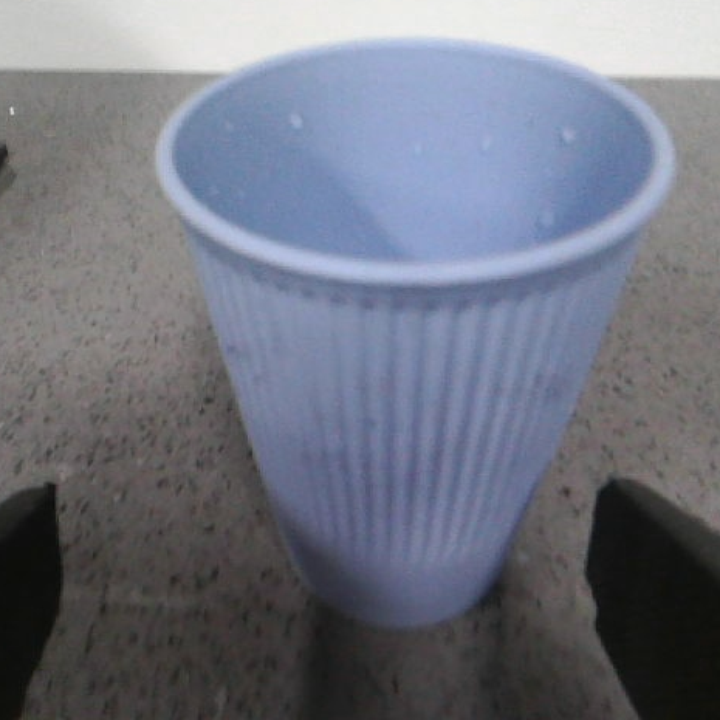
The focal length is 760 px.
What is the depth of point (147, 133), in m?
0.373
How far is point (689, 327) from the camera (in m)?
0.250
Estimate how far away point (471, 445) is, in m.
0.121
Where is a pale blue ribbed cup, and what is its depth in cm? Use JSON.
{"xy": [415, 212], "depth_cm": 16.1}
